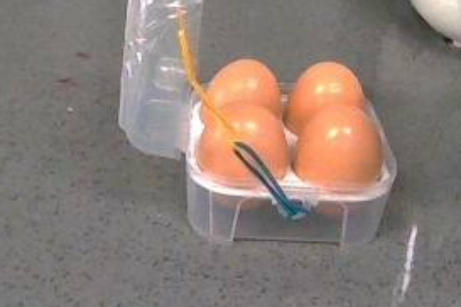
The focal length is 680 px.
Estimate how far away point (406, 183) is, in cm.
38.3
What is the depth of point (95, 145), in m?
0.398
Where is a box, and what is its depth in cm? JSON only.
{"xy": [157, 102], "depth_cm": 30.0}
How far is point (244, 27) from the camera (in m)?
0.578
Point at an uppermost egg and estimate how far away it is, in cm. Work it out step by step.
Location: (326, 83)
Edge pixels: (287, 106), (357, 79)
Apparent span = √((357 - 287)² + (106 - 79)²) = 75 px
Real span ≈ 3.9 cm
Depth = focal length · real span / apparent span = 680 · 3.9 / 75 = 35.4 cm
